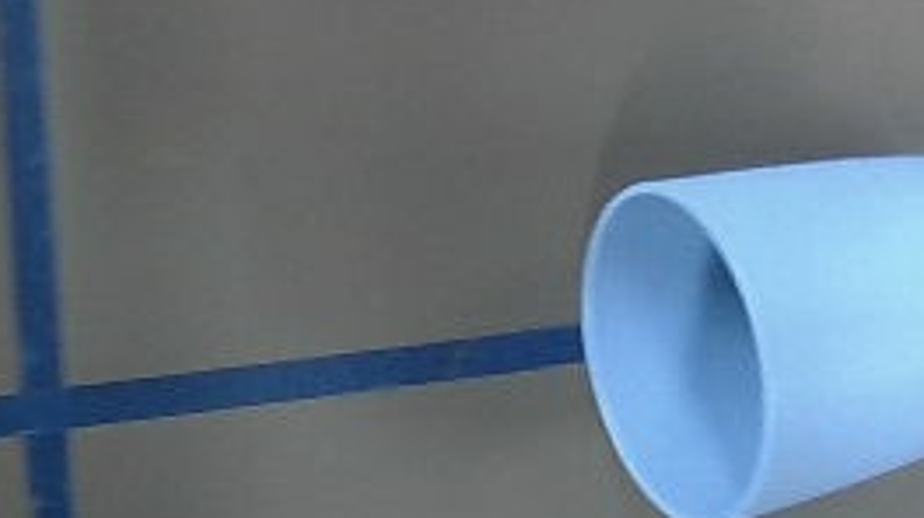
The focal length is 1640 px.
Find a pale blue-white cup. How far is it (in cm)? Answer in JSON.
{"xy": [799, 330], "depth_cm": 33.0}
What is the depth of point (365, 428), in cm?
39.3
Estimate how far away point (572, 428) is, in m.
0.407
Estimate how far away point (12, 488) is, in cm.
37.4
